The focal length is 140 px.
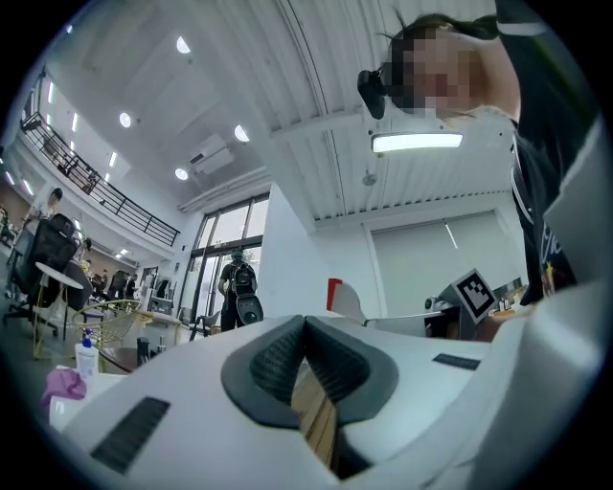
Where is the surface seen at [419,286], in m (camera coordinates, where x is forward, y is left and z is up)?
(2.098, -2.036, -0.819)

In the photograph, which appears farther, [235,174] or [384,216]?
[235,174]

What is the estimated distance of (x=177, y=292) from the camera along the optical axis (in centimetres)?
379.6

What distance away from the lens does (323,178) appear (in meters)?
2.057

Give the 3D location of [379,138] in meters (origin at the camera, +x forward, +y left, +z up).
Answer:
(1.155, -0.749, 1.018)

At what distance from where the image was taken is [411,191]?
2194 millimetres

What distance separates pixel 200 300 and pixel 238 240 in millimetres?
2175

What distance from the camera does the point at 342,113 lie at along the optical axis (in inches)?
46.42

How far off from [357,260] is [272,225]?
216.1 cm

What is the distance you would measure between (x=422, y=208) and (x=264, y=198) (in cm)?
442.2

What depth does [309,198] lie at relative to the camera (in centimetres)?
245.1

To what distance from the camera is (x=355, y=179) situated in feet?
6.716

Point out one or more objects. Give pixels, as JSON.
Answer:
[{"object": "squeegee", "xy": [345, 298]}]

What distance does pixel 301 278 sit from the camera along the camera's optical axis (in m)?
2.685

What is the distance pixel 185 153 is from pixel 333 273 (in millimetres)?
6232

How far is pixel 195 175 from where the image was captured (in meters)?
4.511

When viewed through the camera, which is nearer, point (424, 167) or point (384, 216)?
point (424, 167)

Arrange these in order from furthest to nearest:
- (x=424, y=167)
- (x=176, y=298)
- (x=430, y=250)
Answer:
1. (x=176, y=298)
2. (x=430, y=250)
3. (x=424, y=167)
